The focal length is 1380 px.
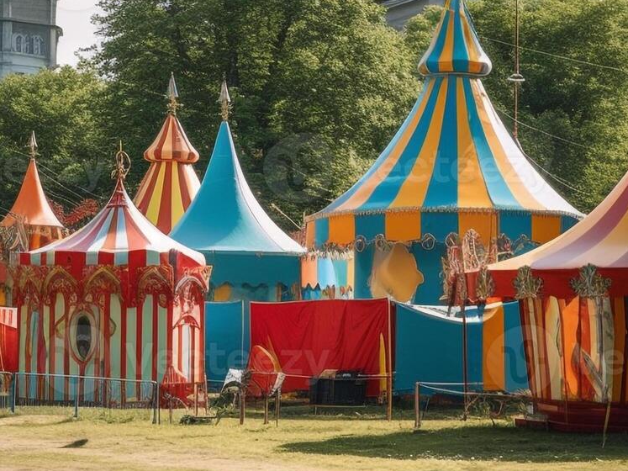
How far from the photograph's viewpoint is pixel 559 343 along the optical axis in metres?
19.3

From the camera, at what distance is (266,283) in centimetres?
2892

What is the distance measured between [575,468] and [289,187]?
86.8 ft

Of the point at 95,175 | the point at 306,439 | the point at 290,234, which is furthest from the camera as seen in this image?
the point at 95,175

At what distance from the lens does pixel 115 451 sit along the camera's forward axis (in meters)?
15.4

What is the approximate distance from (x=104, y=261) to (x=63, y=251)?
749 mm

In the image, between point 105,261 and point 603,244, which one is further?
point 105,261

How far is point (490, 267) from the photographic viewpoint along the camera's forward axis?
1924 cm

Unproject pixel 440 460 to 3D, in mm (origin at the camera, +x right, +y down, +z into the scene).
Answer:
(1351, 2402, 14945)

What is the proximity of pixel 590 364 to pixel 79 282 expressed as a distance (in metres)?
8.62

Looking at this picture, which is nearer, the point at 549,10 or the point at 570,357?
the point at 570,357

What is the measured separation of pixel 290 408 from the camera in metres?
24.2

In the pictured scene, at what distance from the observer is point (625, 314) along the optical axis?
1846 cm

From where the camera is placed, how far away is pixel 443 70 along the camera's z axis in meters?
28.3

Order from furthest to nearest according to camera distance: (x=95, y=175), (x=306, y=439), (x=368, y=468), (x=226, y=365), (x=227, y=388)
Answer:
1. (x=95, y=175)
2. (x=226, y=365)
3. (x=227, y=388)
4. (x=306, y=439)
5. (x=368, y=468)

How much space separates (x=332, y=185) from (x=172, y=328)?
1776 centimetres

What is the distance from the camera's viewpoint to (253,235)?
1146 inches

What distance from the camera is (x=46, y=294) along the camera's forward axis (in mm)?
23072

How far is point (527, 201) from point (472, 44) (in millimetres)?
3708

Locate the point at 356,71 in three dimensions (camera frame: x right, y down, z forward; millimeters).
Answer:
(1282, -4909, 41449)

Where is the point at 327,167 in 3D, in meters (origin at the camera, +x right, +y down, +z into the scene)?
(0.38, -1.96, 40.08)

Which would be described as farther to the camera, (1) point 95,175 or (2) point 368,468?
(1) point 95,175

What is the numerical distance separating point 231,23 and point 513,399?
22836 millimetres
